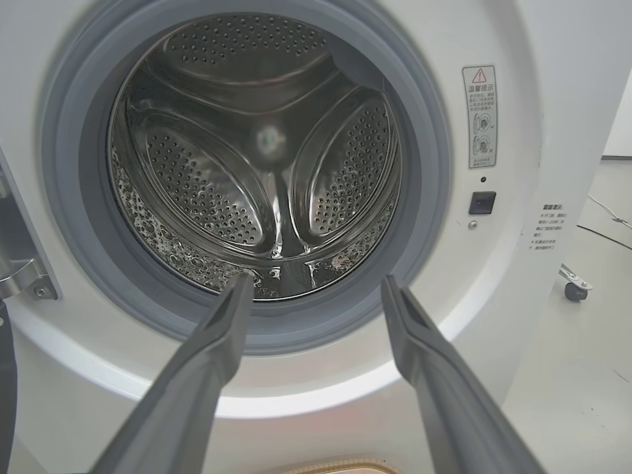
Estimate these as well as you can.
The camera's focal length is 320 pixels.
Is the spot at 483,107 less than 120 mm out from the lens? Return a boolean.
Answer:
False
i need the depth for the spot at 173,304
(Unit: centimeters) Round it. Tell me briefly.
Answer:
In this image, the depth of the spot at 173,304 is roughly 31 cm.
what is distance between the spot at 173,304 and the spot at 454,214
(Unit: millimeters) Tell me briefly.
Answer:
As the crow flies, the spot at 173,304 to the spot at 454,214 is 278 mm.
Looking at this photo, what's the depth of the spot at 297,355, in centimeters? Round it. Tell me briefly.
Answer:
Along the camera's viewing axis, the spot at 297,355 is 33 cm out.
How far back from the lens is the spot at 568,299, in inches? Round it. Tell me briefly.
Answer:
Along the camera's viewing axis, the spot at 568,299 is 38 in out.
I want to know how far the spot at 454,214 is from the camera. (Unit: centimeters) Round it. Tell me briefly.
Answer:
From the lens, the spot at 454,214 is about 29 cm away.
